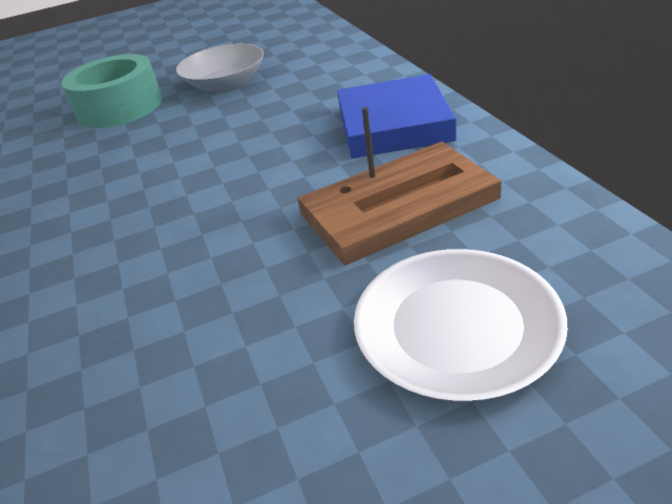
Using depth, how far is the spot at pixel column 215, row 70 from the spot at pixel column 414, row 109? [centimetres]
33.4
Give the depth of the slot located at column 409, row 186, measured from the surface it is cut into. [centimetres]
1.1
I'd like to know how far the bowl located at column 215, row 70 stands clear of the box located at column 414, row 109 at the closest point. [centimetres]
13.8
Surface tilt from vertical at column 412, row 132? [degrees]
0
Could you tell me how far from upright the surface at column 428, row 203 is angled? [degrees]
90
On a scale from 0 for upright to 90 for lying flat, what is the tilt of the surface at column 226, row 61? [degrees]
44
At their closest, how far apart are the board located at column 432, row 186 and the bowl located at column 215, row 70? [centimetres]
27.9
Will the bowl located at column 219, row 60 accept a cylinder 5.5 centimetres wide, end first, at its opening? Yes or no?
yes
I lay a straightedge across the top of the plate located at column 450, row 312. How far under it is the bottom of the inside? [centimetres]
0.7
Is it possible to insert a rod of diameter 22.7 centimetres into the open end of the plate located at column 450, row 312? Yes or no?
no
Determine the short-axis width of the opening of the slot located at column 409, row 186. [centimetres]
1.8
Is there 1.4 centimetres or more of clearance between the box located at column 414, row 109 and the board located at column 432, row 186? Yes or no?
yes
